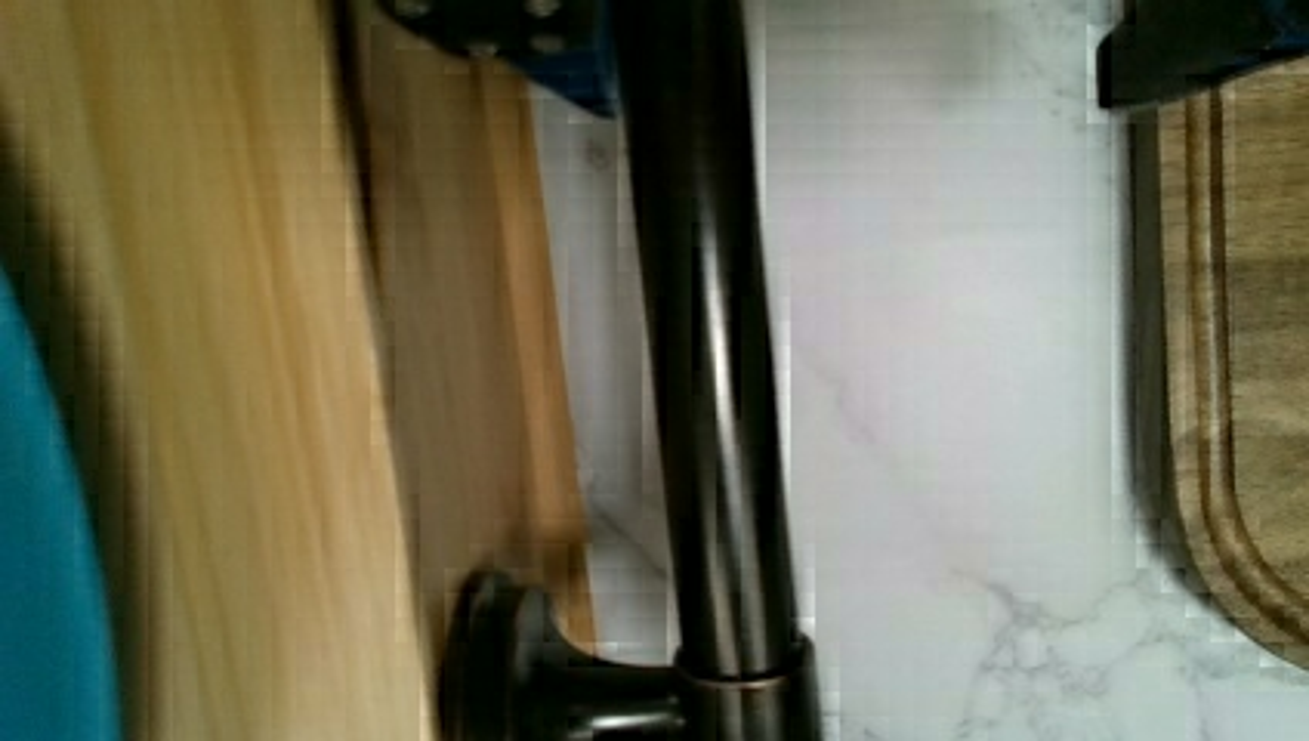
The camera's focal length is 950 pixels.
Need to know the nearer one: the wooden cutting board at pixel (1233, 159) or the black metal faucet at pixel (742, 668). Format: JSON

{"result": "black metal faucet"}

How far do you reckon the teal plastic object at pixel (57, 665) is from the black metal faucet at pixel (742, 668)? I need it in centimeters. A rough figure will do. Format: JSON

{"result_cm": 10}

